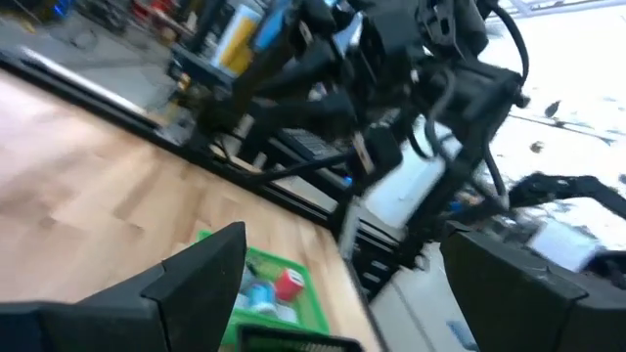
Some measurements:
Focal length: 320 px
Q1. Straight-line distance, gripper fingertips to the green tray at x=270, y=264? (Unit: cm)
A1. 31.5 centimetres.

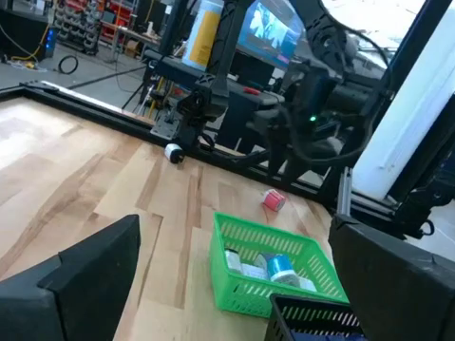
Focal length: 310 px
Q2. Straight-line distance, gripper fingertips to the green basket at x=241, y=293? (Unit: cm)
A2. 21.5 centimetres.

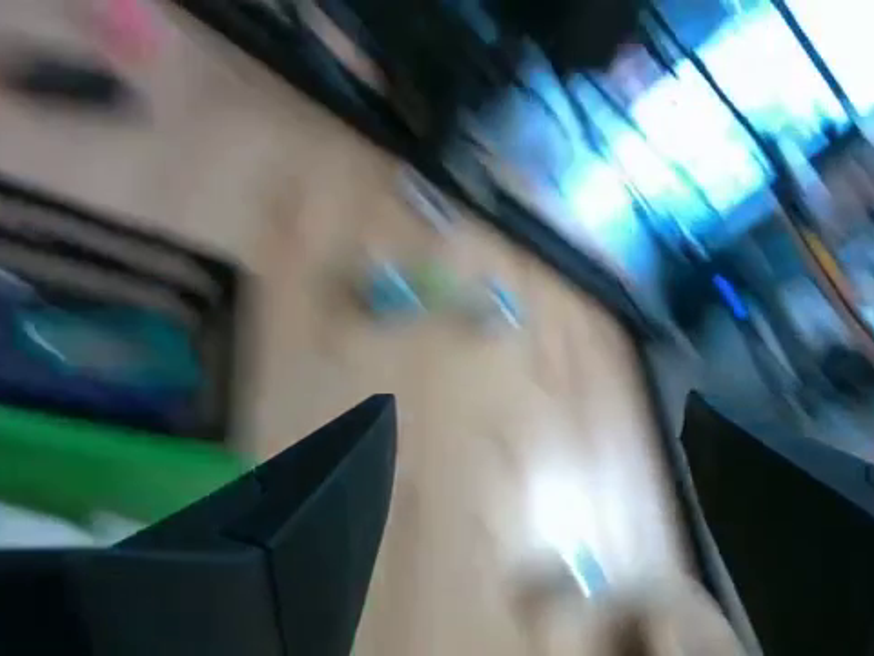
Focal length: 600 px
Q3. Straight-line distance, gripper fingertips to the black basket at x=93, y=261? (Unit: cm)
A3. 27.6 centimetres.

